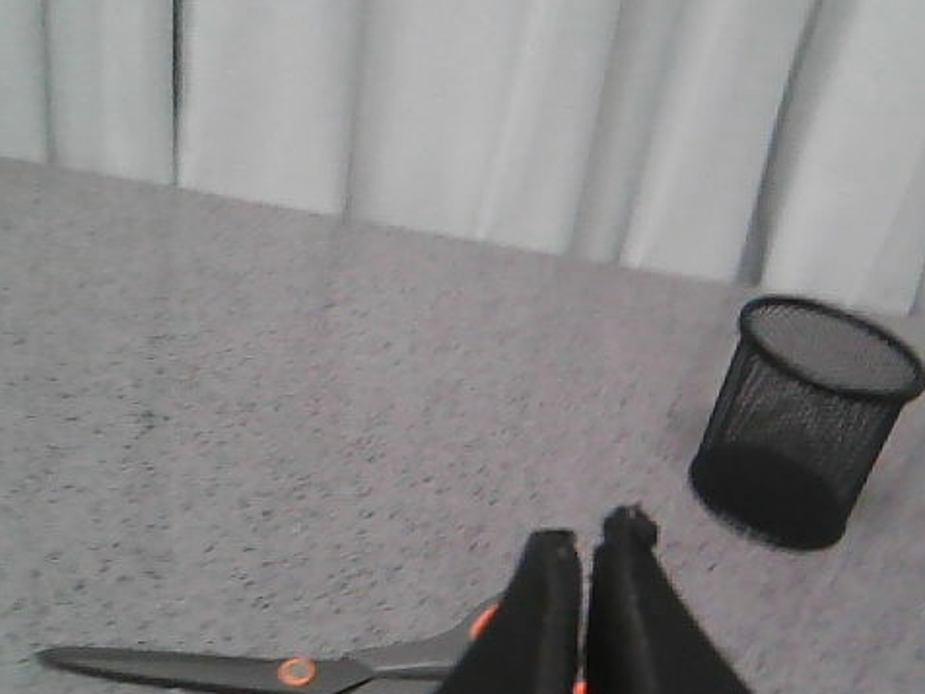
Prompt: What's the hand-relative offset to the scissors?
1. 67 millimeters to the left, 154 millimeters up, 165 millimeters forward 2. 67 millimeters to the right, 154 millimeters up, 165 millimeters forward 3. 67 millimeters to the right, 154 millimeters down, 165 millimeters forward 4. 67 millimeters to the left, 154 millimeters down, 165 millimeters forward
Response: 4.

